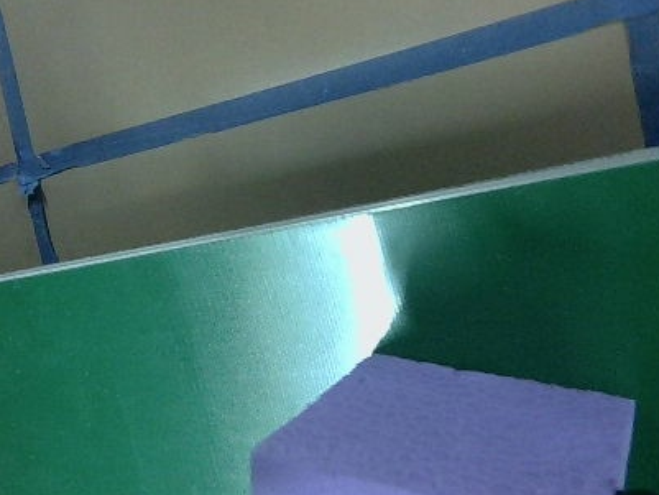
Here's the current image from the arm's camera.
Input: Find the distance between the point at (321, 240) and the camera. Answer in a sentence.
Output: The camera is 18.6 cm from the point at (321, 240).
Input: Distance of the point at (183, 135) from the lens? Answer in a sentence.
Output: It's about 28.2 cm away.
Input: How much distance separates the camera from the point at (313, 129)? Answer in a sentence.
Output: That's 25.9 cm.
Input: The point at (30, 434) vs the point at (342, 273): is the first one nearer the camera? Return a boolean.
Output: false
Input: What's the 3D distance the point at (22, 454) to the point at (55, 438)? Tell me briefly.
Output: Roughly 1.6 cm.
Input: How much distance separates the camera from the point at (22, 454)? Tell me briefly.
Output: About 24.1 cm.
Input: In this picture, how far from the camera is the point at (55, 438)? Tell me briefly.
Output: Maybe 23.4 cm.
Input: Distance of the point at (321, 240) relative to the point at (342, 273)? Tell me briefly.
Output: Close to 1.0 cm.
